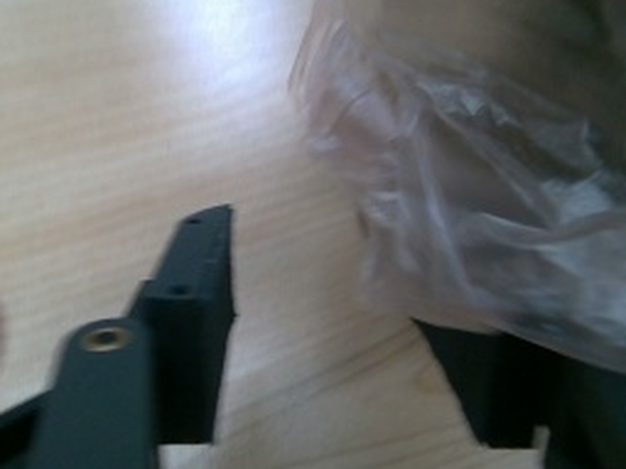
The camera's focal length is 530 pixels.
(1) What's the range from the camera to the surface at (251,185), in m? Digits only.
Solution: 0.168
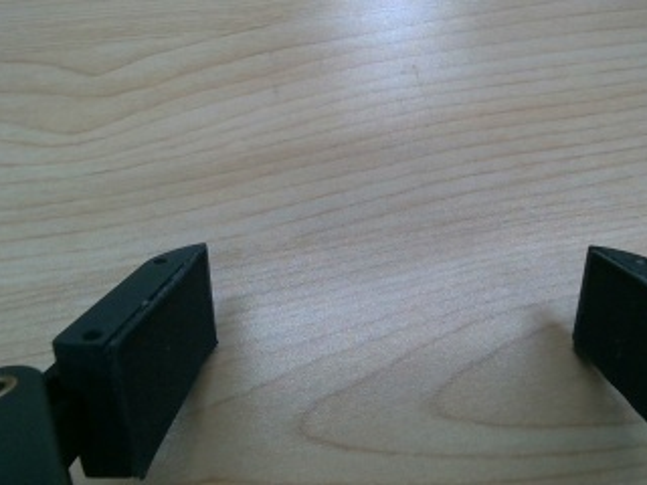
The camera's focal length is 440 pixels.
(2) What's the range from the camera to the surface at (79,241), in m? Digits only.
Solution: 0.118
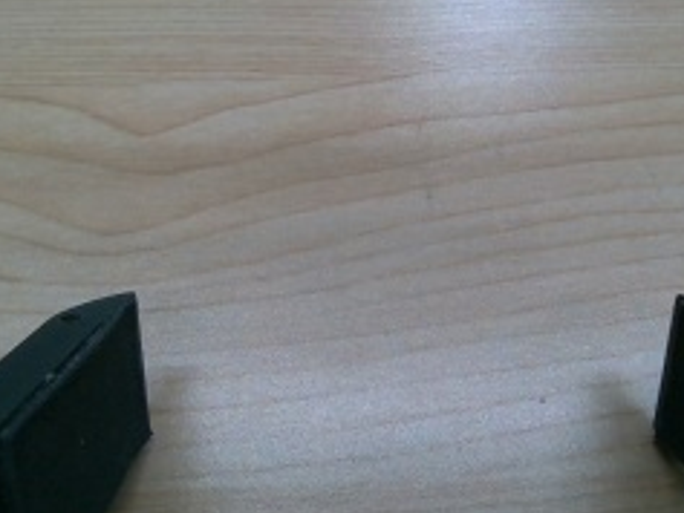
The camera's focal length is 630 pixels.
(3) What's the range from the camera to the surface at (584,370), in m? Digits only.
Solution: 0.105
